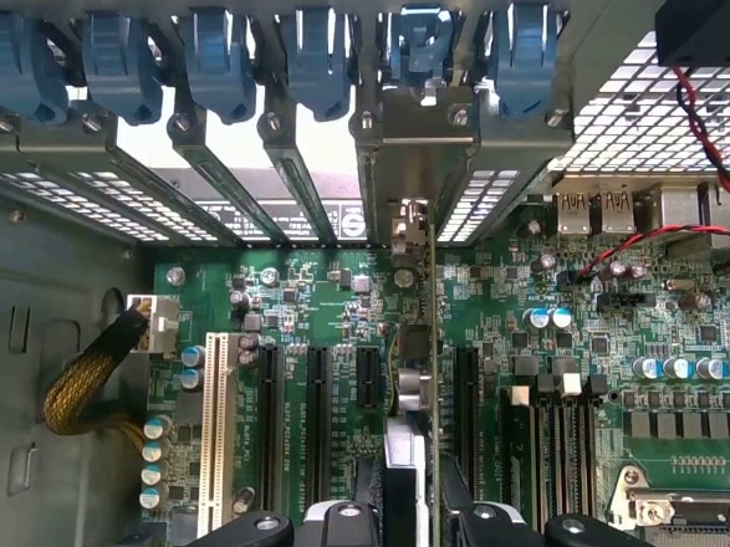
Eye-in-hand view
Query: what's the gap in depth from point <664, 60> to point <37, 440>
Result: Roughly 0.066m farther from the camera.
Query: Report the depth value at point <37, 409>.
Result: Somewhere near 0.155m.
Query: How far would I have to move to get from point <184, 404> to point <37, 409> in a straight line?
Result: About 0.059m apart.
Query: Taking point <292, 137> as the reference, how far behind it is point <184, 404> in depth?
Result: Point <184, 404> is 0.095m farther back.
